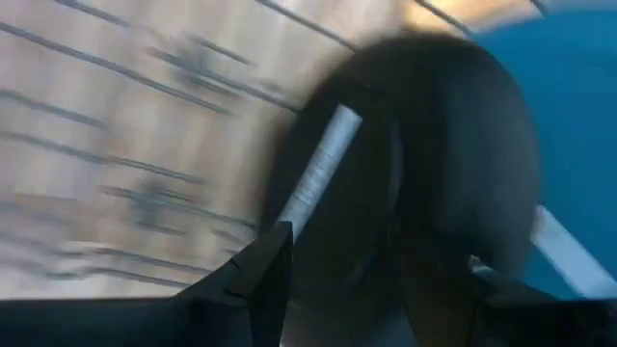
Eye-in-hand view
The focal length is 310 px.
Q1. Which is the closer of the two, the black plate at (406,146) or the spot at pixel (286,264)?
A1. the spot at pixel (286,264)

Q2. Along the viewing direction, how far away is the spot at pixel (76,97)?
A2. 22.3 cm

Q3. The spot at pixel (176,252) is how far from the camera?
A3. 25.1 cm

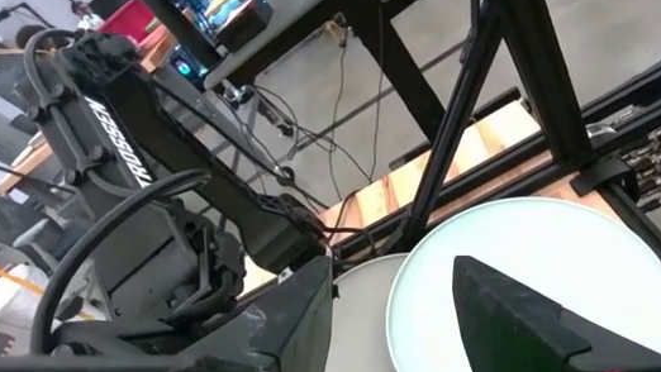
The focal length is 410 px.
Q4. Which is the closer of the two, the spot at pixel (609,173) or the dark robot arm link at (105,111)?
A4. the dark robot arm link at (105,111)

Q5. Along the viewing direction, how far away is the spot at pixel (556,101)?
A5. 41.1 cm

Q6. The spot at pixel (513,349) is how far from the camera?
A6. 7.0 cm

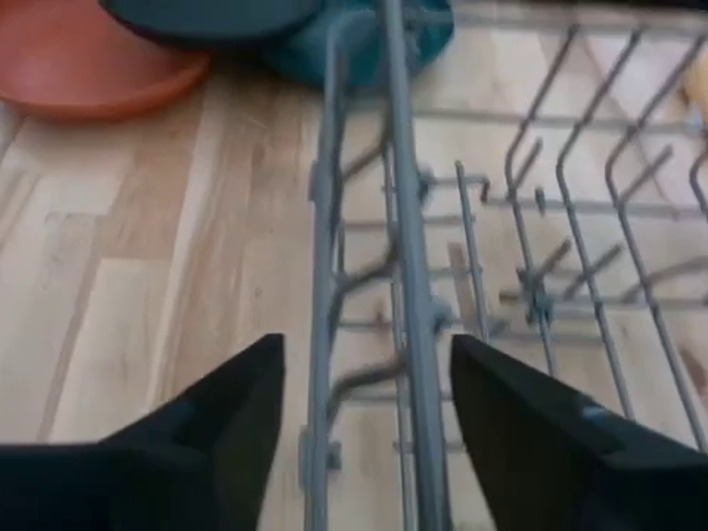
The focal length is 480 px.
Q7. Which is the closer of the two, the spot at pixel (667,112) or the spot at pixel (301,493)?
A7. the spot at pixel (301,493)

Q8. Along the viewing direction, how far away is the spot at pixel (671,220)?
A8. 35.4 cm

Q9. The spot at pixel (167,70) is how far from the camera?
A9. 37.0 cm

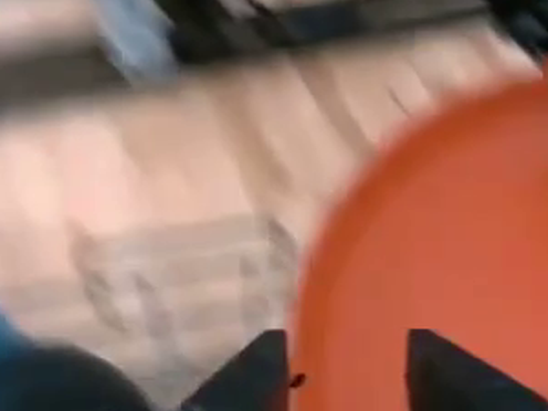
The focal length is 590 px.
Q10. Which is the closer of the two, the spot at pixel (55,274) or the spot at pixel (61,77)?
A10. the spot at pixel (55,274)

Q11. Along the viewing direction, how far away is the spot at pixel (66,123)?
A11. 56.9 cm

Q12. The spot at pixel (346,79) is how far from the camera?
A12. 62.7 cm

